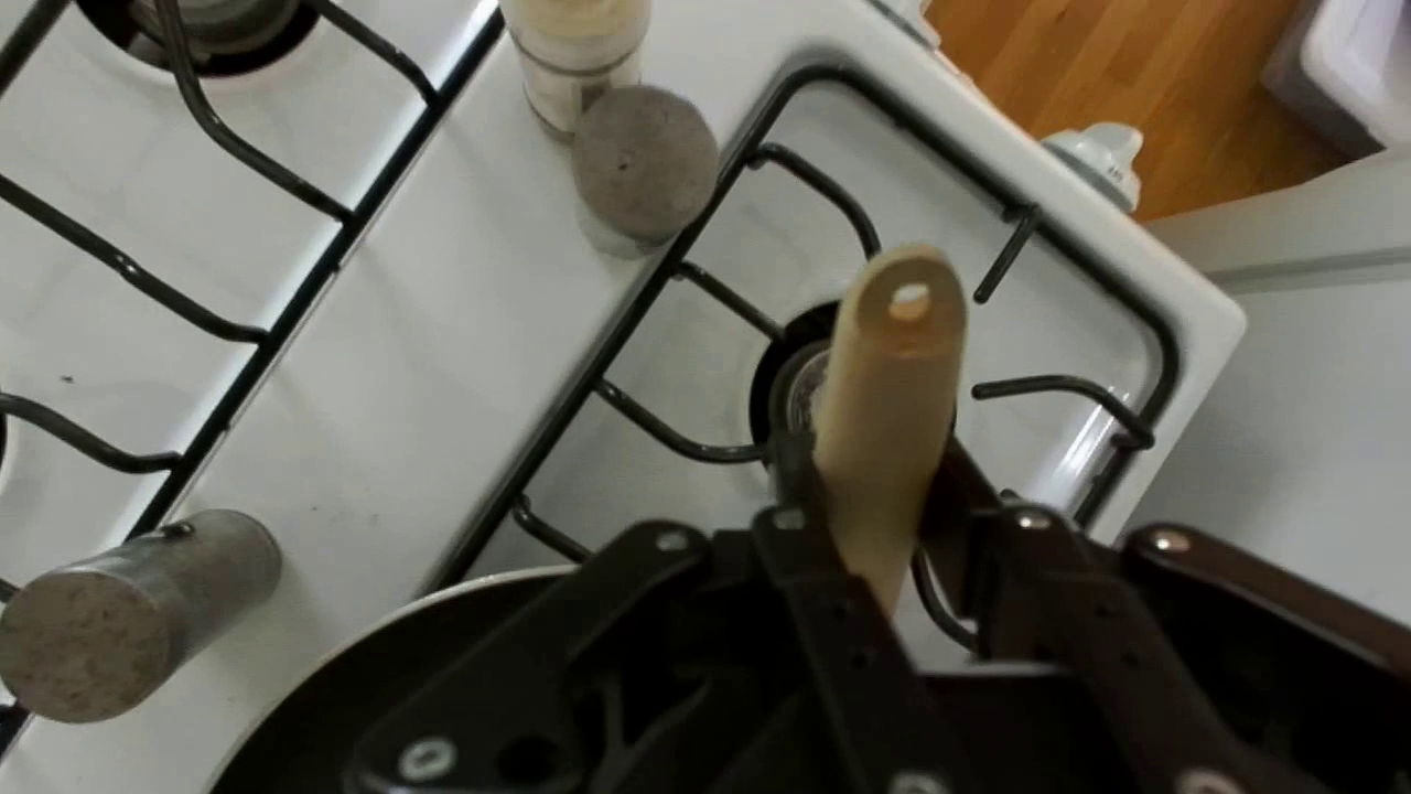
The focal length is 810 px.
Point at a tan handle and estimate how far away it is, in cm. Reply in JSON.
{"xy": [898, 334], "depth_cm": 13.0}
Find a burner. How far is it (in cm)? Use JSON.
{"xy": [233, 53], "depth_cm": 32.7}
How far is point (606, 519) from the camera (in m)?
0.35
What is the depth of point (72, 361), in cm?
32.4
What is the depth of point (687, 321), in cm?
35.6
